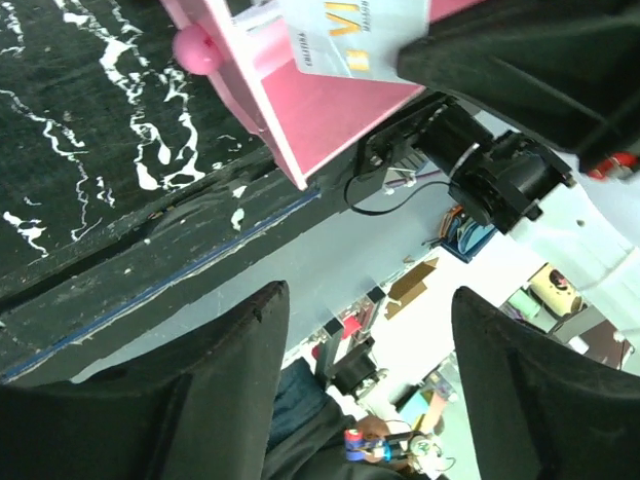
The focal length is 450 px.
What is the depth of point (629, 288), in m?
0.37
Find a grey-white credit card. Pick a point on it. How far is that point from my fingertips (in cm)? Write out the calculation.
Where the fingertips would meet: pixel (368, 290), depth ~ 14.9 cm
Grey-white credit card: pixel (354, 23), depth ~ 16.4 cm
Forward = object depth - fingertip depth = 16.4 - 14.9 = 1.5 cm
Right of the fingertips ~ -0.5 cm
Down from the fingertips ~ -9.7 cm
Straight-line distance = sqrt(forward**2 + right**2 + down**2) = sqrt(1.5**2 + (-0.5)**2 + (-9.7)**2) = 9.8 cm
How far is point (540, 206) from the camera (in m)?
0.40
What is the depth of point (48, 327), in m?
0.30
